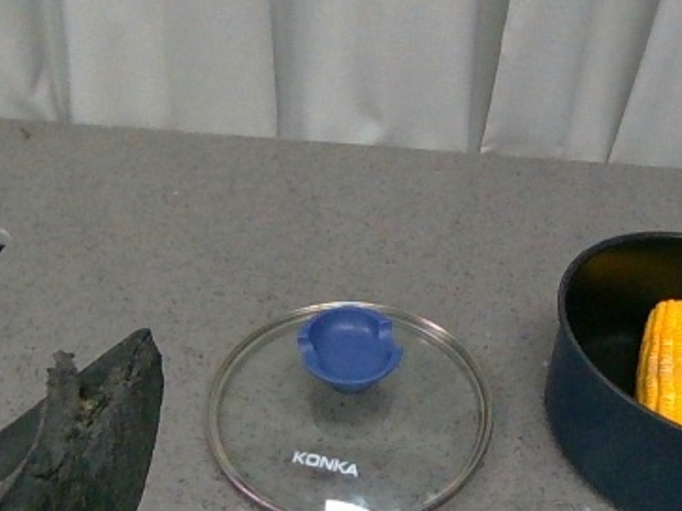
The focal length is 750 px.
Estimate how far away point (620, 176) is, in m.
0.71
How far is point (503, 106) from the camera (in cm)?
69.6
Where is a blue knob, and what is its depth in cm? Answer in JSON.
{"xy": [349, 349], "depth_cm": 43.6}
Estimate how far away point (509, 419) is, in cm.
45.6
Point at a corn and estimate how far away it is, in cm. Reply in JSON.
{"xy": [679, 364], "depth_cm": 42.3}
